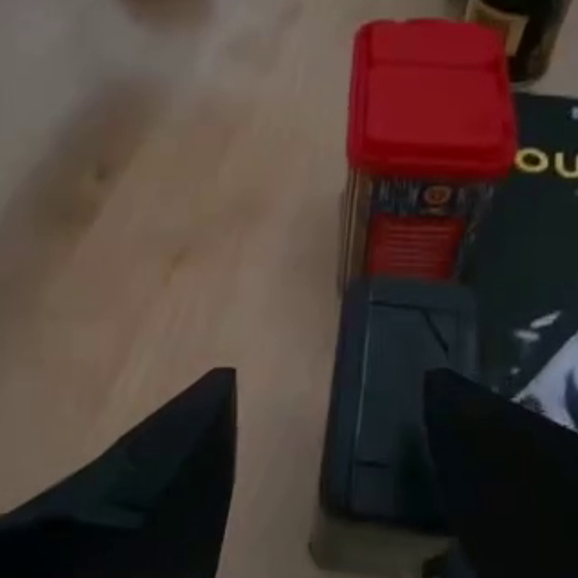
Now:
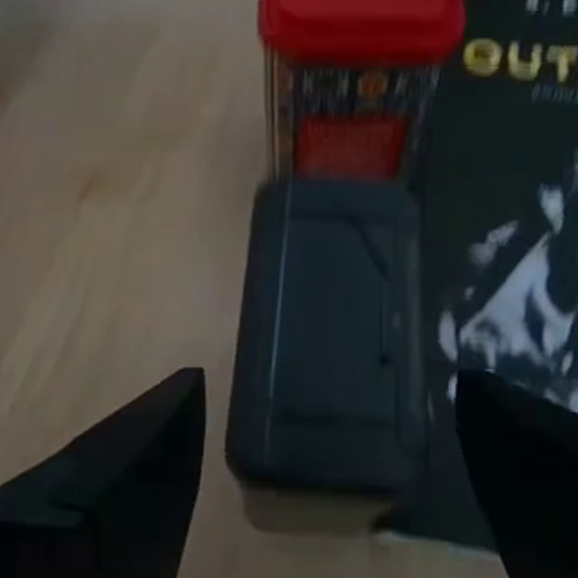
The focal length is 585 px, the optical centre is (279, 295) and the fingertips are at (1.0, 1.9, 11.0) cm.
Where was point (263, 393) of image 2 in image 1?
[346, 444]
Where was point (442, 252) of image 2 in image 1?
[491, 335]
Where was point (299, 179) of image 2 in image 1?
[373, 269]
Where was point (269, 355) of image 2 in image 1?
[354, 417]
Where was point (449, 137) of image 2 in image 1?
[500, 231]
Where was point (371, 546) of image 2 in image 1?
out of view
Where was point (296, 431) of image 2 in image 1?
[372, 476]
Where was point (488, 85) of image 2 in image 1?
[537, 181]
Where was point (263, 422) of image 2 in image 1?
[349, 467]
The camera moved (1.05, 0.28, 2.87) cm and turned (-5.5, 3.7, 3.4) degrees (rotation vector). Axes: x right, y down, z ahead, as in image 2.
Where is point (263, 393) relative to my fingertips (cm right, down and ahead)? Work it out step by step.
Match in image 1: (346, 444)
Lens distortion: small
Without the rotation = (346, 444) rotated by (5.5, -3.7, -3.4) degrees = (314, 382)
Parallax in x = 314 − 263 = 51 px
Pixels from centre = 314 − 279 = 35 px
Depth = (focal length × move right − pixels from centre × move ahead) / parallax = (585 × 1.05 − 35 × 2.87) / 51 = (614.25 − 100.45) / 51 = 513.8 / 51 = 10.1 cm
Right of the camera = (x − centre x) × depth / focal length = (263 − 279) × 10.1 / 585 = -0.3 cm
Down from the camera = (y − centre y) × depth / focal length = (393 − 295) × 10.1 / 585 = 1.7 cm
Offset = (right, down, depth) − fingertips = (-0.3, 1.7, 10.1) − (1.0, 1.9, 11.0) = (-1.3, -0.2, -0.9) cm
Between the fingers? yes
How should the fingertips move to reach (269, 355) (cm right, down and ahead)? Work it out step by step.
Match in image 1: (354, 417)
Lens distortion: small
Without the rotation = (354, 417) rotated by (5.5, -3.7, -3.4) degrees = (320, 355)
Parallax in x = 320 − 269 = 51 px
Pixels from centre = 320 − 279 = 41 px
Depth = (focal length × move right − pixels from centre × move ahead) / parallax = (585 × 1.05 − 41 × 2.87) / 51 = (614.25 − 117.67) / 51 = 496.58 / 51 = 9.7 cm
Right of the camera = (x − centre x) × depth / focal length = (269 − 279) × 9.7 / 585 = -0.2 cm
Down from the camera = (y − centre y) × depth / focal length = (355 − 295) × 9.7 / 585 = 1.0 cm
Offset = (right, down, depth) − fingertips = (-0.2, 1.0, 9.7) − (1.0, 1.9, 11.0) = (-1.2, -0.9, -1.3) cm
Between the fingers? maybe
